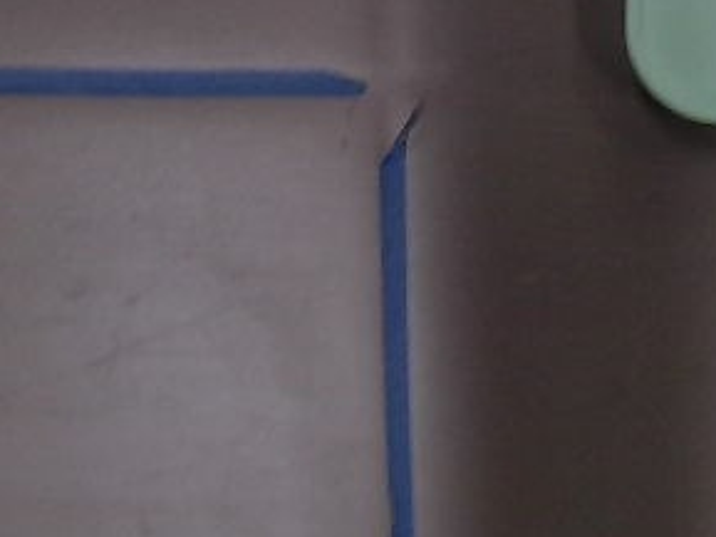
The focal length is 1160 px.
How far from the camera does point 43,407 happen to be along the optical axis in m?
0.474

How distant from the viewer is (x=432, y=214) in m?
0.441

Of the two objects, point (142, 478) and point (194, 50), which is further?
point (142, 478)

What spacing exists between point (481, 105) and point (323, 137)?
0.197 feet

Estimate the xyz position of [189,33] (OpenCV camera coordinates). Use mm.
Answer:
(-60, -85, 433)

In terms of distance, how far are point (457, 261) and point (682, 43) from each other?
116 millimetres

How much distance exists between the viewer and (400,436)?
463 mm

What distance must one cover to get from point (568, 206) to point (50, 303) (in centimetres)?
20.3

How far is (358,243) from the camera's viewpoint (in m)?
0.446

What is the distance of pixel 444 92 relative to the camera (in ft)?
1.408

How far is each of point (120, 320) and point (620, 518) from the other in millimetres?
215

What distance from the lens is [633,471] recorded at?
0.457 meters

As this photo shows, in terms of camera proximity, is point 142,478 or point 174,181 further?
point 142,478

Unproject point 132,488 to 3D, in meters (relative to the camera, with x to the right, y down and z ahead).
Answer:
(-0.091, 0.090, 0.480)

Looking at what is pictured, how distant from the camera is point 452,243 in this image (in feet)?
1.452

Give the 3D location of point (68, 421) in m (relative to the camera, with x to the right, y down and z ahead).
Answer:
(-0.115, 0.062, 0.475)

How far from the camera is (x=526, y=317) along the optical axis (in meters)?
0.447

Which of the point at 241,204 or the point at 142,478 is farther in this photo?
the point at 142,478

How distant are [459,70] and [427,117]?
21mm

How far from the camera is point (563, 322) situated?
445 mm
